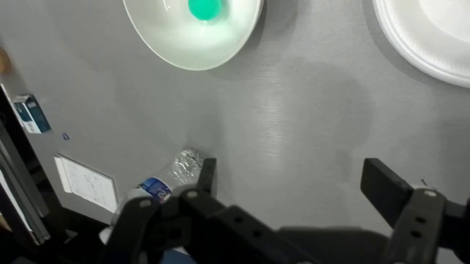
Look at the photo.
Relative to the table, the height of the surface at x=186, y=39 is 1.2 inches.
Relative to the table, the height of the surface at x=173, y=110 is 0.0 inches.
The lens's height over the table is 13.4 inches.
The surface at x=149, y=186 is 4.8 inches above the table.
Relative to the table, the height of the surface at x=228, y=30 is 0.6 inches.
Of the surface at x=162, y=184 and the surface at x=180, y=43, the surface at x=180, y=43 is lower.
